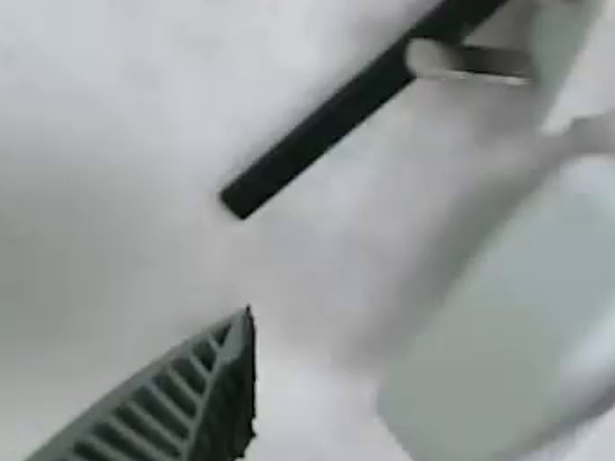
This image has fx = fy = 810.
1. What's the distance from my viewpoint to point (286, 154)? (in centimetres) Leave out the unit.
10.7
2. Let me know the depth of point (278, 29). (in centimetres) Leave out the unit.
9.7
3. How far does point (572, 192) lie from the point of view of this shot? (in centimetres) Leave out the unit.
11.0
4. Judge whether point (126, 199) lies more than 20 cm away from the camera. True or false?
False
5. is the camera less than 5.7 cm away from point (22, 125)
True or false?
False
